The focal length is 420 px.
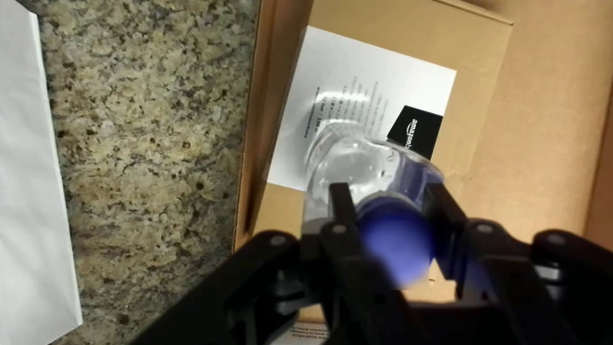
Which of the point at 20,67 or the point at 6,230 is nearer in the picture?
the point at 6,230

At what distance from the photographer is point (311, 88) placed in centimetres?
33.2

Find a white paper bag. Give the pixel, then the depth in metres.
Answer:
(4, 168), 0.250 metres

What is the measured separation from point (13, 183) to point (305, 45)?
217 mm

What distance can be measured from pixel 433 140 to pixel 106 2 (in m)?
0.29

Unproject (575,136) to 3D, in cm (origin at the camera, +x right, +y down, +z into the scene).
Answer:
(24.5, -3.3, 37.7)

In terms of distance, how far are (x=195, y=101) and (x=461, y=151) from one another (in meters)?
0.23

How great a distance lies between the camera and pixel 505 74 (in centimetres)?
36.6

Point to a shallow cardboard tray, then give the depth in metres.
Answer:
[552,110], 0.373 metres

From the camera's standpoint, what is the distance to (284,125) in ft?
1.10

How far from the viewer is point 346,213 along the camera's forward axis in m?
0.14

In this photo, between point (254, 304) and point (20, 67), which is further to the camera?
point (20, 67)

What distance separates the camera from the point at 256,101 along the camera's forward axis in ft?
1.12

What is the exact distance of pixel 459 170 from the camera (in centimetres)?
34.9

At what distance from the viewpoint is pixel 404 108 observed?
1.112 feet

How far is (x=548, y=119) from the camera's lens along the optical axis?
374mm

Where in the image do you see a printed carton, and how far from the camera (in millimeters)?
(403, 10), 330 millimeters

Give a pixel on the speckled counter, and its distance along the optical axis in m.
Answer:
[151, 156], 0.355 m

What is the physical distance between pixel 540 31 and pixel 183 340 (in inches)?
15.56

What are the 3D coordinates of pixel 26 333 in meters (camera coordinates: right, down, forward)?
(-0.161, 0.092, 0.244)

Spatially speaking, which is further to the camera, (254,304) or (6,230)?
(6,230)

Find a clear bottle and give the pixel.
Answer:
(369, 179)
